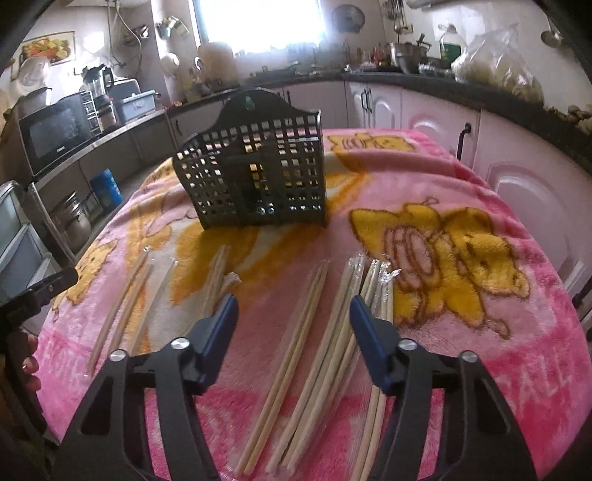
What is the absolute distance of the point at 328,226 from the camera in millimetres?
268

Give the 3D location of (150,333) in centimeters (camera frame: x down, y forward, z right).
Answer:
(9.2, 18.4, -14.8)

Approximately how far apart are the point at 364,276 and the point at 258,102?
9.35 inches

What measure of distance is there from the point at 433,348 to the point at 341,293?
0.10 meters

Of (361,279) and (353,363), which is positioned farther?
(361,279)

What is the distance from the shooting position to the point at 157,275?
0.25 metres

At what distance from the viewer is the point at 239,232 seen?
11.21 inches

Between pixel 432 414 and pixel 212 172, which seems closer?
pixel 432 414

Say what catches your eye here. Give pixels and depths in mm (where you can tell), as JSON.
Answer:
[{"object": "dark perforated utensil basket", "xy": [255, 178]}, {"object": "pink cartoon blanket", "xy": [480, 333], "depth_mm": 133}, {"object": "microwave", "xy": [56, 133]}]

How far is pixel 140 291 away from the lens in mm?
230

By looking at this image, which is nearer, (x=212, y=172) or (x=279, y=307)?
(x=279, y=307)

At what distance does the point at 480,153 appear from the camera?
1.066 ft

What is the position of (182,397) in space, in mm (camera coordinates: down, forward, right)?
(44, 48, -32)

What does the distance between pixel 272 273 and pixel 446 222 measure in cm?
22.0

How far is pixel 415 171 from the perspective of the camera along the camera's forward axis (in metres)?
0.35

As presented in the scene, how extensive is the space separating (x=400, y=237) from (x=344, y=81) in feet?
4.76

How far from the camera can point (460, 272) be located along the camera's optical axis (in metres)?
0.18

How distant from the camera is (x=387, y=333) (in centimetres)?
8.2
